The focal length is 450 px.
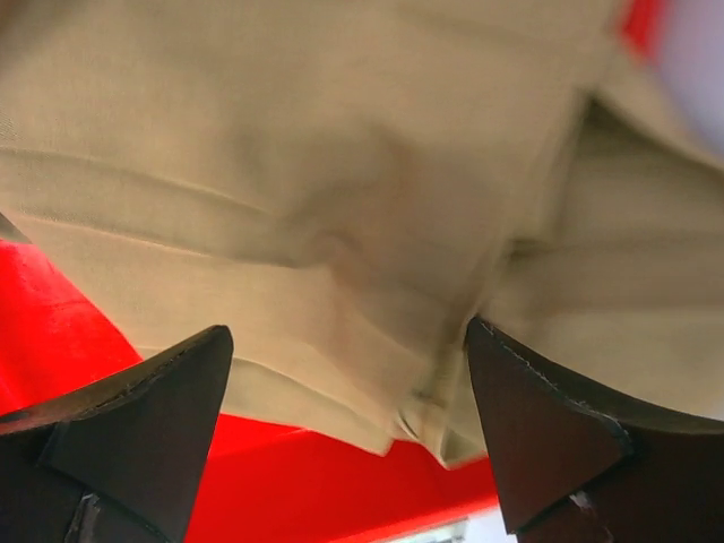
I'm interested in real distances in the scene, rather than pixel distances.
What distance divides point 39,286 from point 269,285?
11.3cm

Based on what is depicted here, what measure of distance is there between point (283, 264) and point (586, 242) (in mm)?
108

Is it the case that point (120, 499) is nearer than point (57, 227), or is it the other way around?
point (120, 499)

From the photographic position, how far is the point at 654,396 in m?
0.146

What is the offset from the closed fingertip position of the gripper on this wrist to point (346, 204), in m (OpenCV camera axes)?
(-0.001, -0.044, 0.008)

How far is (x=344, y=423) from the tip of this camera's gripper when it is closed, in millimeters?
103

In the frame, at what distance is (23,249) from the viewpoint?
0.194 m

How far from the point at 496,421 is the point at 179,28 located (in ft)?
0.464

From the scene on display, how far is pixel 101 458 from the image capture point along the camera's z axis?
0.076m

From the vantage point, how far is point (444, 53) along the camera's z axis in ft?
0.419

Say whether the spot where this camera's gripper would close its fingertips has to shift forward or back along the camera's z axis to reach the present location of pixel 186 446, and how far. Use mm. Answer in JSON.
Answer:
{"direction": "back", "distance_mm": 38}

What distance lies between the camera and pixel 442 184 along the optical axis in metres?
0.141

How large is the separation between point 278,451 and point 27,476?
8.80 inches

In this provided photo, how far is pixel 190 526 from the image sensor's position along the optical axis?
0.246 metres

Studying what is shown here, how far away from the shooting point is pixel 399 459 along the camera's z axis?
0.262 meters

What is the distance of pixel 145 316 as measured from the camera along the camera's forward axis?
7.71 inches

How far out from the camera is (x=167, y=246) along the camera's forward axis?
169 millimetres

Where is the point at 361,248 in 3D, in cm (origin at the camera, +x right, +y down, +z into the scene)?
(-0.1, -1.0, 16.4)

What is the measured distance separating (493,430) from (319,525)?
0.529 feet

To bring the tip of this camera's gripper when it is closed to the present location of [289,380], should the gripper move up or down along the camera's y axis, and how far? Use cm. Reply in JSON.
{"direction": "down", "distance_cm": 3.5}

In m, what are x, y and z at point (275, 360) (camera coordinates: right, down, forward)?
(-0.042, 0.040, 0.210)

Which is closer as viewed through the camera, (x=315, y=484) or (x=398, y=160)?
(x=398, y=160)

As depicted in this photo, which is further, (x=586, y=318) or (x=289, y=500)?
(x=289, y=500)

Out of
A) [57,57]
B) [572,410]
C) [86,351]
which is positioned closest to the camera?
[572,410]

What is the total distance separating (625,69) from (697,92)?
0.093 feet

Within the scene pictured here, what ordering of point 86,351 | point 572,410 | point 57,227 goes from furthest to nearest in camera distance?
point 86,351
point 57,227
point 572,410

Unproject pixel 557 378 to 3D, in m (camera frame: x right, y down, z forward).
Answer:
(0.041, 0.022, 0.094)
